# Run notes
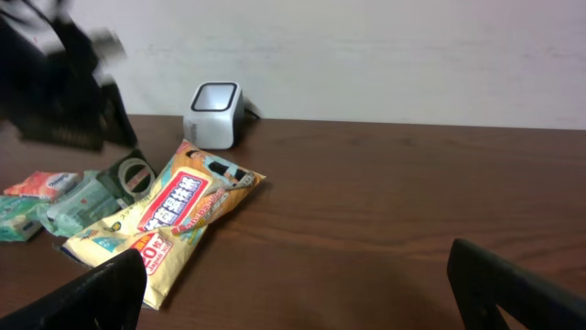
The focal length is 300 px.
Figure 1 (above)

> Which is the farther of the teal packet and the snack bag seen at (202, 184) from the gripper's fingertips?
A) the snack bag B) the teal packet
B)
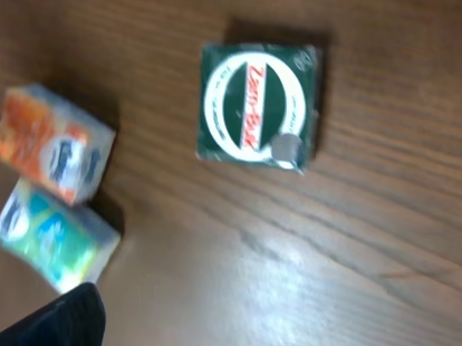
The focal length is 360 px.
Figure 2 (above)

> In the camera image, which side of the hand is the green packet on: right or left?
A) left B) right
A)
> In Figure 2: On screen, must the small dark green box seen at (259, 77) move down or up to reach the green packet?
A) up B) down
B)
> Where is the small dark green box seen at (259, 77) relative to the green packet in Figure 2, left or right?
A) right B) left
A)
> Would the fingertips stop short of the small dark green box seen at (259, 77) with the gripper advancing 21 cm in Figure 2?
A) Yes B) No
B)
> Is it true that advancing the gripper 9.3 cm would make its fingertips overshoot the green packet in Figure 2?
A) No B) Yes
A)
